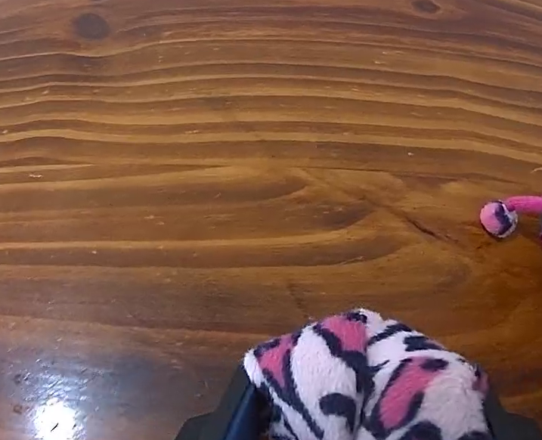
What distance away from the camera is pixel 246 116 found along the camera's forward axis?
0.583 feet

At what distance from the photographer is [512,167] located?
0.551 ft

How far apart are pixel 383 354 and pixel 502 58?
17.7cm

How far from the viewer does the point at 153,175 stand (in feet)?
0.542

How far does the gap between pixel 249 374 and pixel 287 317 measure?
34 millimetres

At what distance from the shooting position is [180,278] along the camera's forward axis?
0.146 meters

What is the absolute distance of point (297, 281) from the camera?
145 millimetres

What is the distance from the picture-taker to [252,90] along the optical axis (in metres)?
0.185

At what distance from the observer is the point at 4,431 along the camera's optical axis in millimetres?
121

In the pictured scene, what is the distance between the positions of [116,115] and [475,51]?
0.168 meters

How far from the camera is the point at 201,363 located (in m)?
0.132

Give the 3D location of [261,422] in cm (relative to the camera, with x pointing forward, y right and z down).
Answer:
(10.3, -0.3, 4.7)

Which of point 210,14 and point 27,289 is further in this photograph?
point 210,14

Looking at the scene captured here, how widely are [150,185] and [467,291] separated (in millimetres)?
115

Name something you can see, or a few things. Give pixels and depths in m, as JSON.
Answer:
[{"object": "leopard-print pouch", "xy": [369, 413], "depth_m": 0.088}]

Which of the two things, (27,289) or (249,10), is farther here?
(249,10)

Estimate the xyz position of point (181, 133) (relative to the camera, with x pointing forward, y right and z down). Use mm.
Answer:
(174, -35, -33)

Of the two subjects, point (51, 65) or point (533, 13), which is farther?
point (533, 13)
